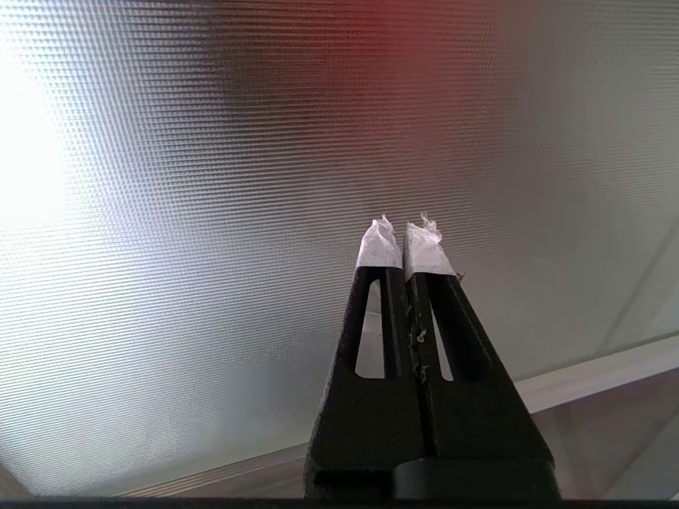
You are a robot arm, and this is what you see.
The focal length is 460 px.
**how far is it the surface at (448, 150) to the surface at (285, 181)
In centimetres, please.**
Around 9.6 centimetres.

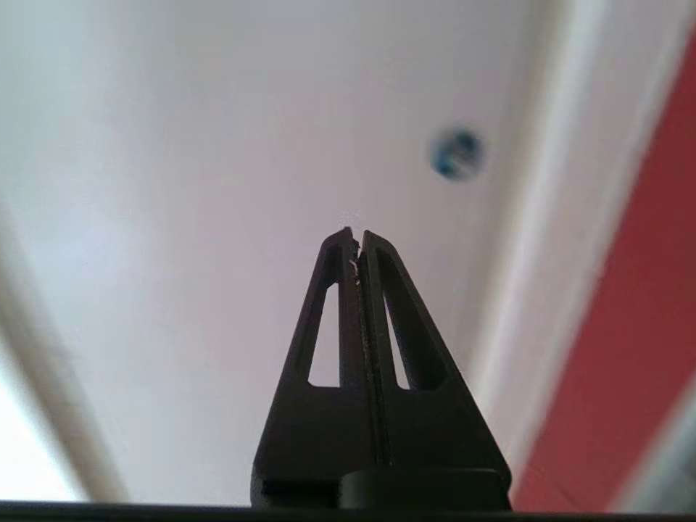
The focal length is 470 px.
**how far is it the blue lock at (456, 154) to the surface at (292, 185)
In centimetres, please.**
Around 17.4 centimetres.

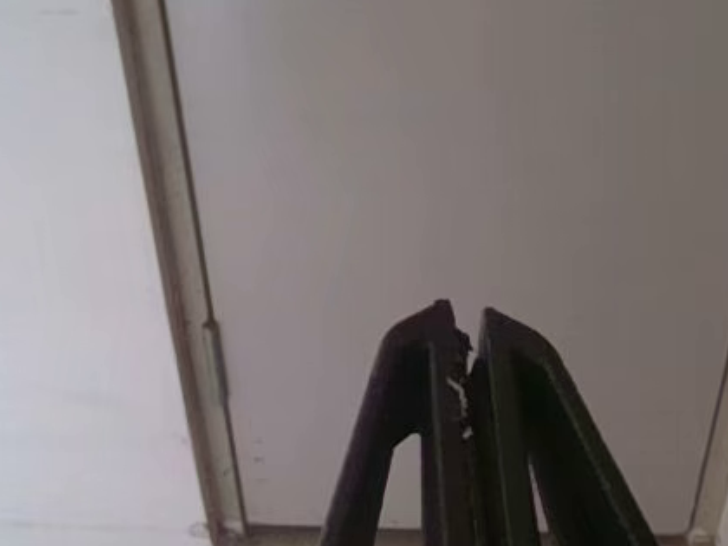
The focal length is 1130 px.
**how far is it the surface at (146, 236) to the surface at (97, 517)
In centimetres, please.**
Around 38.7 centimetres.

